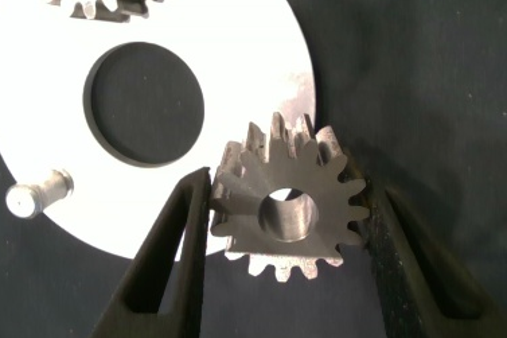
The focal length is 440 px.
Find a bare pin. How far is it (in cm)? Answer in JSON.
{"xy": [34, 198], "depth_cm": 16.6}
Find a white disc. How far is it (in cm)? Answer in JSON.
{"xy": [249, 50], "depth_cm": 16.6}
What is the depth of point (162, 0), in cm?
16.3
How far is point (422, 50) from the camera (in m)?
0.166
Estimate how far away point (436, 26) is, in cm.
16.3
